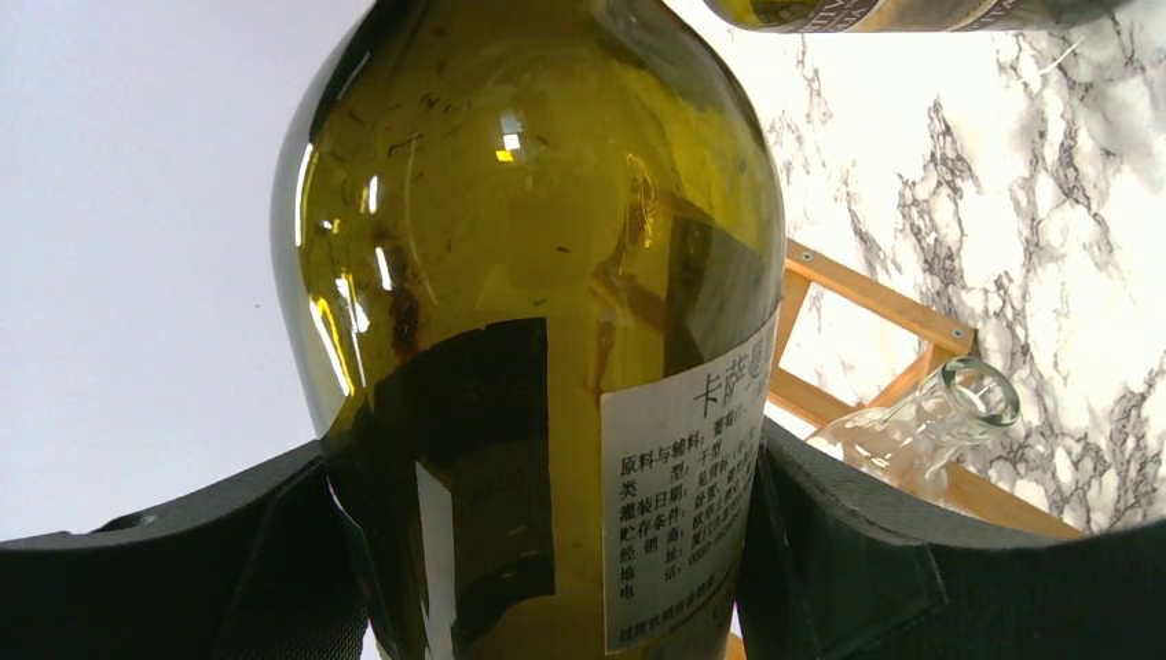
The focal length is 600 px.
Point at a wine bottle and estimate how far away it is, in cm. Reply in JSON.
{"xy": [528, 227], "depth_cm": 6.3}
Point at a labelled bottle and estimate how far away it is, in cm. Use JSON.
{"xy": [897, 440], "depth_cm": 24.3}
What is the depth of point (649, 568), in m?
0.075
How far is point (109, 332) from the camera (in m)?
0.564
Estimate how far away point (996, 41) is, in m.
0.335
